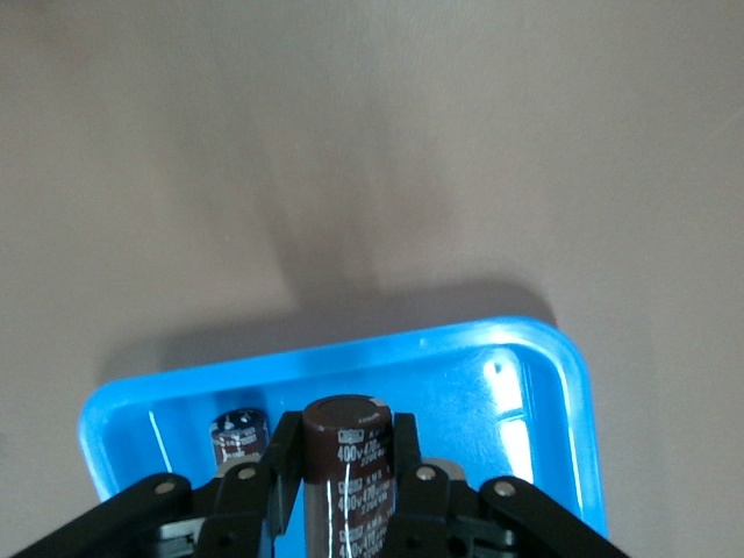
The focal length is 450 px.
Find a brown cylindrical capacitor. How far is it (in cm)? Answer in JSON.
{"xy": [238, 430], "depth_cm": 23.4}
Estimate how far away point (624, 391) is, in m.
0.237
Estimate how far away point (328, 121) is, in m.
0.221
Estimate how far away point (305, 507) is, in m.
0.146
